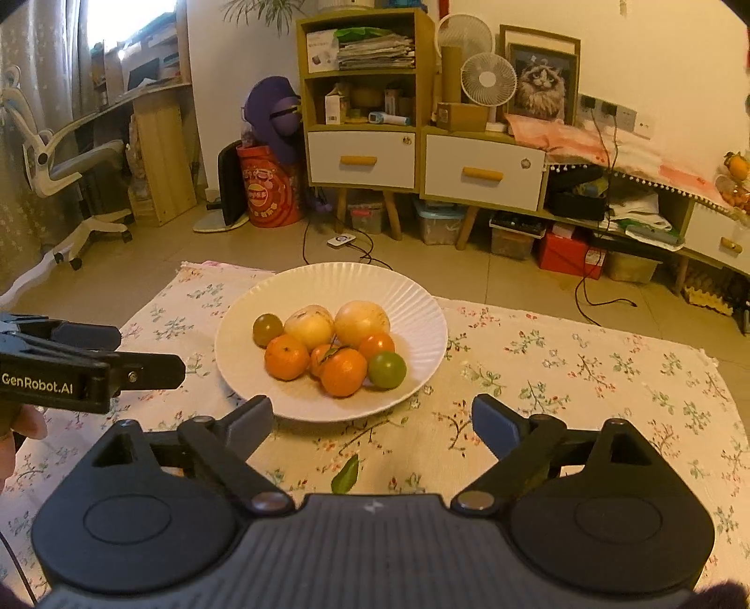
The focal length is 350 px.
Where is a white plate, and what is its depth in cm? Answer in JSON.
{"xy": [412, 303], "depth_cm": 34.6}
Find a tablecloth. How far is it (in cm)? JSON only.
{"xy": [586, 374], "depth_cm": 29.8}
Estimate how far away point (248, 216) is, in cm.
141.0
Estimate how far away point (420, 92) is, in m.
0.859
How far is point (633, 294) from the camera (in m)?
0.935
